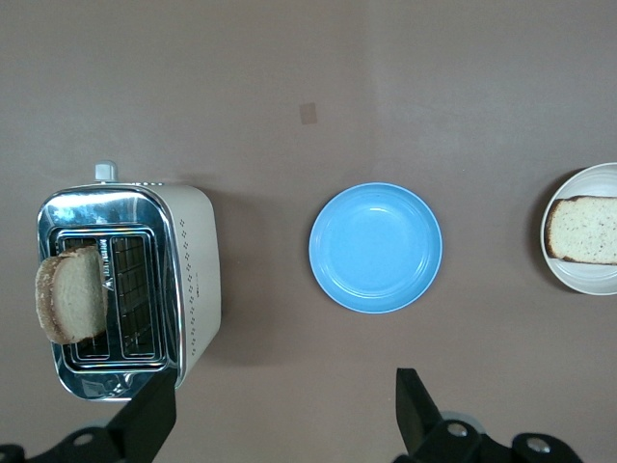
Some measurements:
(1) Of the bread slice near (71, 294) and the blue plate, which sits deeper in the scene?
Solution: The blue plate
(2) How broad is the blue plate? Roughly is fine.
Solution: Approx. 20 cm
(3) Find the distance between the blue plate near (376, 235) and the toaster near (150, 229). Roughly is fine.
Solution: Approx. 32 cm
